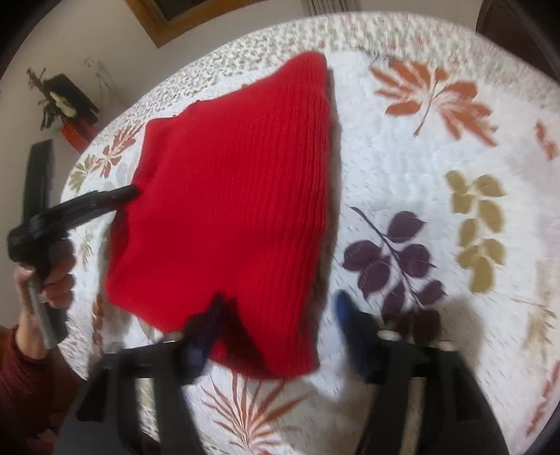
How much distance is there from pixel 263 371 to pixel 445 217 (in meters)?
0.15

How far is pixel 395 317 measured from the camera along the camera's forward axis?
0.329ft

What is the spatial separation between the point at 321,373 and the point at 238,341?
51mm

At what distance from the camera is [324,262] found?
4.90 inches

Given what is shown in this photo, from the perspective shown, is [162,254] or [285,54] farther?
[285,54]

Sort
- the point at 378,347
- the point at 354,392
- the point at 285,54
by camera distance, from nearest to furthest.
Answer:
the point at 378,347, the point at 354,392, the point at 285,54

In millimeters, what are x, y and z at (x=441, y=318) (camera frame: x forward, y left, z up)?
(89, -91, -45)

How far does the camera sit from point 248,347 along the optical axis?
0.350 feet

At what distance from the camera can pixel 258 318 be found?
10.7 centimetres

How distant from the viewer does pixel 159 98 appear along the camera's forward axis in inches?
13.57

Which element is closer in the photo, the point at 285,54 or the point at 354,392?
the point at 354,392

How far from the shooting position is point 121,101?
1632 mm

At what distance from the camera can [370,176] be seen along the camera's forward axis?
132mm

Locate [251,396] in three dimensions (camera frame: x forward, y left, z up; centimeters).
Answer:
(11.0, 1.9, -10.2)

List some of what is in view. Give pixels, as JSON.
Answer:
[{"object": "dark red sleeve", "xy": [21, 377]}]

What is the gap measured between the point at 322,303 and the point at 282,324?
0.03 meters

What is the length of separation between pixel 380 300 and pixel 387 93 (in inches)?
7.01

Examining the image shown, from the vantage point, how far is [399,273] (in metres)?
0.11
